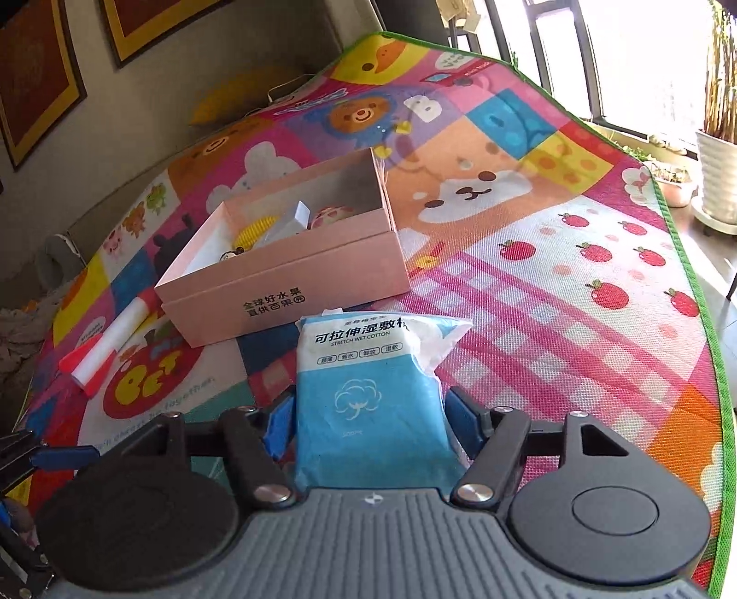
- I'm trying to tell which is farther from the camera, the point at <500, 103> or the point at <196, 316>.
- Farther: the point at <500, 103>
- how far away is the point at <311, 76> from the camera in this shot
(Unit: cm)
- The camera is 76 cm from the point at <311, 76>.
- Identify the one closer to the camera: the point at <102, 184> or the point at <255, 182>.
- The nearer one is the point at <255, 182>.
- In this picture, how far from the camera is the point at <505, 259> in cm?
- 25 cm or so.
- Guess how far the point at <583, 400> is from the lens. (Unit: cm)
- That's 14 cm.
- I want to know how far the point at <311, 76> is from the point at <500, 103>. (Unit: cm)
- I get 61 cm.
